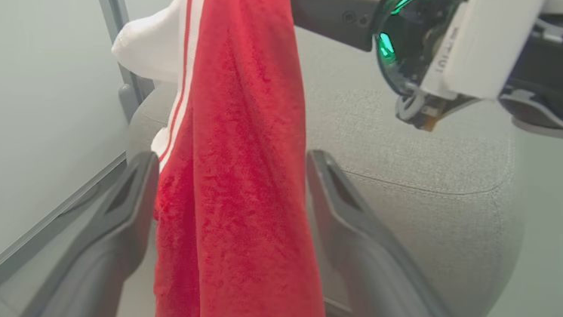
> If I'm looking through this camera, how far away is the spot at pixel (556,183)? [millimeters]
884
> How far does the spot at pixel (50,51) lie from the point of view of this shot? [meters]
0.646
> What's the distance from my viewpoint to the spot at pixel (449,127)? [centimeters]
45.1
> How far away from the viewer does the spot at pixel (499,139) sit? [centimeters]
45.3
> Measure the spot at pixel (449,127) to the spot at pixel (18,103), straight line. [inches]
27.5
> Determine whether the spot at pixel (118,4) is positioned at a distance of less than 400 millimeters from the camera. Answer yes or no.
no
